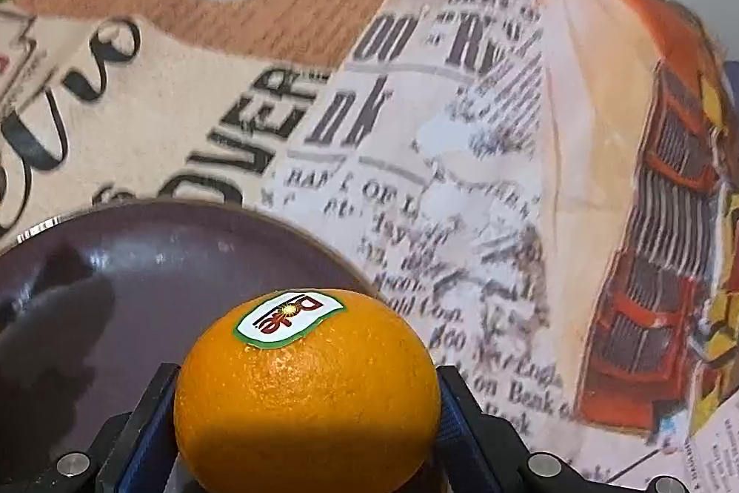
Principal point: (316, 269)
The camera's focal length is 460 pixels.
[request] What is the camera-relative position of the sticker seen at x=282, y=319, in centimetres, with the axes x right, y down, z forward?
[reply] [-0.4, 1.1, 8.9]
